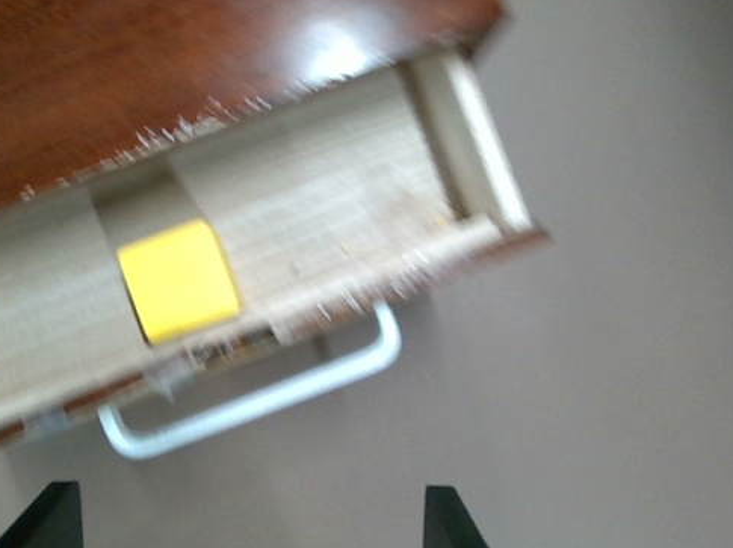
Which has less clearance from the photo's bottom edge, the white handle located at (321, 379) or the yellow block located at (177, 270)?
the white handle
If each had a box made to fit it snugly and you swapped their boxes, which would not fit in its new box, the yellow block located at (177, 270) or the drawer located at (345, 198)?
the drawer
Reading this photo right to left, which comes first, the yellow block located at (177, 270) or the white handle located at (321, 379)?
the white handle
If a claw at its widest opening fit the drawer located at (345, 198) with no room to spare, could it pick up the yellow block located at (177, 270)?
yes
If you cropped inward from the left edge of this photo, which would be cut off first, the yellow block located at (177, 270) or the white handle located at (321, 379)?
the yellow block
